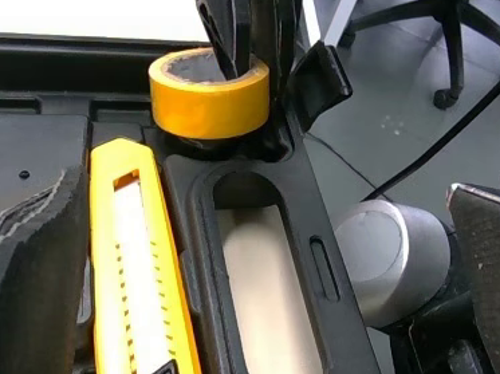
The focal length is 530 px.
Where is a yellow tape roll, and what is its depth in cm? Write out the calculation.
Position in the image: (199, 105)
Opposite edges: (152, 93), (268, 93)
Size in pixels = 268 - 152 = 116 px
True size ≈ 4.7 cm
Distance from the camera = focal length · true size / size in pixels = 530 · 4.7 / 116 = 21.5 cm
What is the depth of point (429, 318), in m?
0.33
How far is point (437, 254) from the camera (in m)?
0.35
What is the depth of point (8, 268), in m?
0.06
